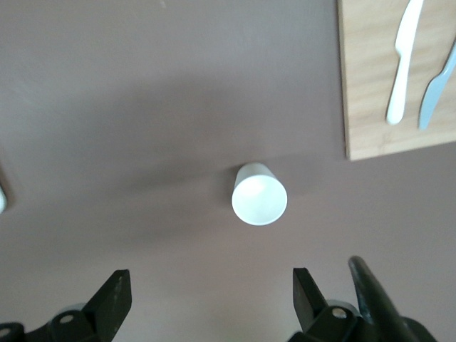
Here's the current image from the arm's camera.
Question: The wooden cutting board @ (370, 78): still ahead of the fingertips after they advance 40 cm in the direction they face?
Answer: no

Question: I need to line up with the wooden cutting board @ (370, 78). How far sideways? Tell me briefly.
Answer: Approximately 21.3 cm to the right.

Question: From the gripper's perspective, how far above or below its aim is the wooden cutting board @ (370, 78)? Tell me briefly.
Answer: 16.6 cm up in the tool frame.

